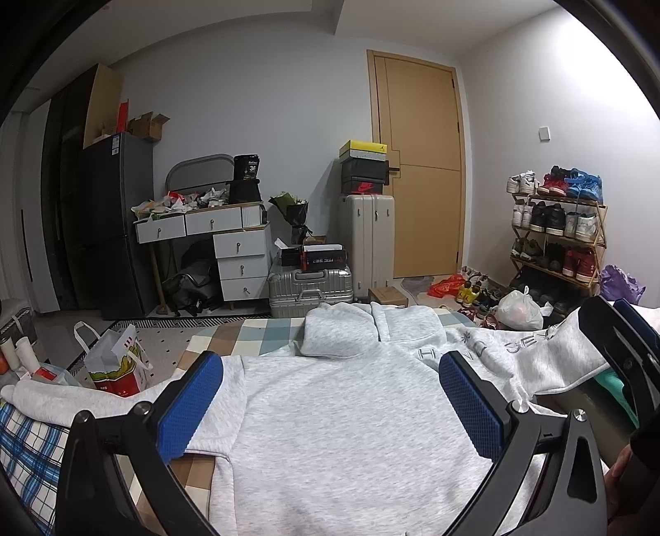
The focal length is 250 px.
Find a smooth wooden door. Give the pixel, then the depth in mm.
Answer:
[421, 165], 1845 mm

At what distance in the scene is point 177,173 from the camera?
1.54 meters

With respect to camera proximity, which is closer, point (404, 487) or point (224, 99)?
point (404, 487)

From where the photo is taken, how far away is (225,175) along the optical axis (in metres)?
1.61

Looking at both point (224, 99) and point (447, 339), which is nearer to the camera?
point (447, 339)

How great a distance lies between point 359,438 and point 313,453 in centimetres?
5.7

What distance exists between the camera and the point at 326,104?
5.220 feet

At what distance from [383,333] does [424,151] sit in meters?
1.96

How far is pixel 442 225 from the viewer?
6.679 feet

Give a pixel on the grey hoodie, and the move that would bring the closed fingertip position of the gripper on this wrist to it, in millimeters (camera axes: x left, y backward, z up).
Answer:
(351, 433), offset (-24, -124, -141)

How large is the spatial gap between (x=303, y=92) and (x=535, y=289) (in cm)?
208.5

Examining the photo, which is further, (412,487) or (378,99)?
(378,99)

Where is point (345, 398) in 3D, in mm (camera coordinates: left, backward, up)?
(-19, -310, -154)

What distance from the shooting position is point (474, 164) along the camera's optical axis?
182.5 centimetres

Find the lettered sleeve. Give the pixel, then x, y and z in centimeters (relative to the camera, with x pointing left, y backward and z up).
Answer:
(524, 355), at (-32.8, -31.9, -12.3)

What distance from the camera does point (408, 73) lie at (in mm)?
1542

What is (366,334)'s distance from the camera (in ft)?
1.34

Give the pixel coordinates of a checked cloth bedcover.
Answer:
[243, 336]

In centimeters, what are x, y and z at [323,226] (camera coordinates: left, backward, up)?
(5.5, -189.5, 42.5)

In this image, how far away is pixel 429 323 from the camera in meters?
0.44

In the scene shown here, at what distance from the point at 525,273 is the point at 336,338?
1.46m
